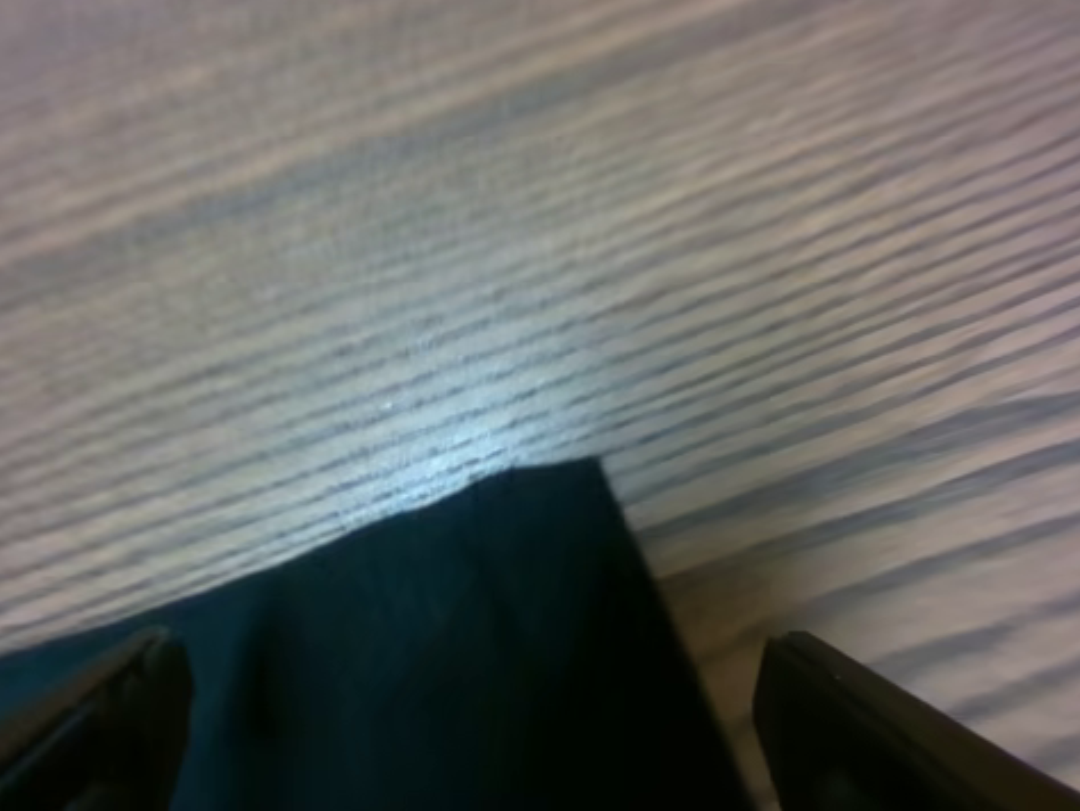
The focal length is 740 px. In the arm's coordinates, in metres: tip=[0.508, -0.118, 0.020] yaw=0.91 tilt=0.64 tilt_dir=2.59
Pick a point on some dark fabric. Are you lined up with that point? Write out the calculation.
Dark fabric: pixel (445, 670)
Going straight down, the gripper lands at: (484, 644)
Gap right in the image ≈ -0.006 m
Gap up in the image ≈ -0.005 m
Image right, in the arm's axes = (cos(yaw), sin(yaw)) = (cos(0.91), sin(0.91)) = (0.614, 0.790)
Image up, in the arm's axes = (-sin(yaw), cos(yaw)) = (-0.790, 0.614)
Move = gap right × image right + gap up × image up = -0.006 × (0.614, 0.790) + (-0.005) × (-0.790, 0.614) = (0.000, -0.008) m
New position = tip + move = (0.508, -0.118) + (0.000, -0.008) = (0.508, -0.126) m
Length of the move = √(0.000² + (-0.008)²) = 0.008 m
Lined up (within 0.02 m)? 0.008 < 0.02, so yes
